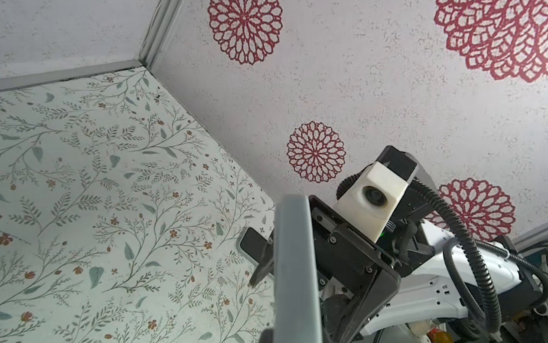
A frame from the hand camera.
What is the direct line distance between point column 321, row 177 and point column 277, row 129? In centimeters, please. 18.2 centimetres
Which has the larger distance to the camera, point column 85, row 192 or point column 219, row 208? point column 219, row 208
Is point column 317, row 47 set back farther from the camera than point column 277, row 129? no
